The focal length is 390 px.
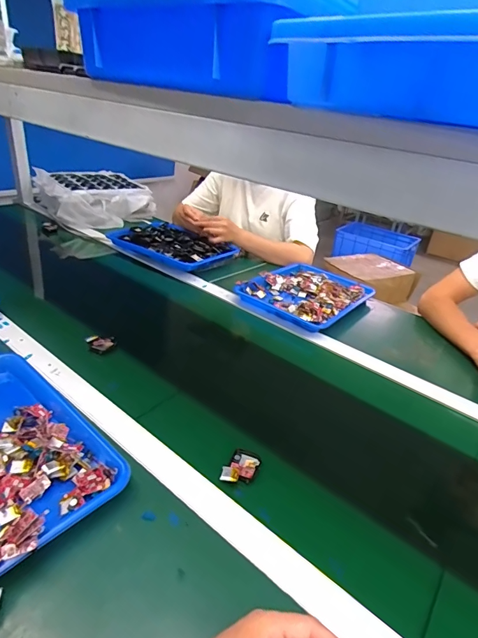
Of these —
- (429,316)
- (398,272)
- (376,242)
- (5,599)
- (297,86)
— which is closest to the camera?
(297,86)

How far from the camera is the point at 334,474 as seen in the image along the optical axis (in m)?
1.196

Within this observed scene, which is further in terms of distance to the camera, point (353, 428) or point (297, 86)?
point (353, 428)

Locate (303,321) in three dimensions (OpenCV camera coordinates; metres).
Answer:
(0.138, 0.006, 0.828)

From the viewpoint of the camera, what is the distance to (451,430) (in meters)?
1.041

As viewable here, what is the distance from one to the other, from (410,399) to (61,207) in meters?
1.163

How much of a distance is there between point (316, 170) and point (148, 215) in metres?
1.190

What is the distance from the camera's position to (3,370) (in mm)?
599

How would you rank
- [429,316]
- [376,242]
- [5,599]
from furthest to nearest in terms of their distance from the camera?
[376,242] → [429,316] → [5,599]

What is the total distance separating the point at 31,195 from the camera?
4.425ft

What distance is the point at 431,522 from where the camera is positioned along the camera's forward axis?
101.3cm

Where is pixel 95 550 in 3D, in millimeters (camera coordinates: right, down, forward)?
(-144, 232, 391)

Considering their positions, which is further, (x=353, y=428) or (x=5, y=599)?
(x=353, y=428)

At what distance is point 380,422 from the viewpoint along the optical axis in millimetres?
1170

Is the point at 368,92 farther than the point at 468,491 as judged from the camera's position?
No

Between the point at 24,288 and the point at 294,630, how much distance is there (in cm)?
124.7

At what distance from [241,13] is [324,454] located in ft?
3.907

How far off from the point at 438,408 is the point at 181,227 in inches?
36.33

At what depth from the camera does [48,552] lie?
37.9 cm

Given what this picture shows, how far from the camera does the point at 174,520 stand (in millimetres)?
441

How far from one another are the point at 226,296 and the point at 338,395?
555mm

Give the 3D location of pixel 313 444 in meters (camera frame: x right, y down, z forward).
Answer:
(0.242, 0.405, 1.258)

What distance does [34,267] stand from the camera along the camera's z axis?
1417mm
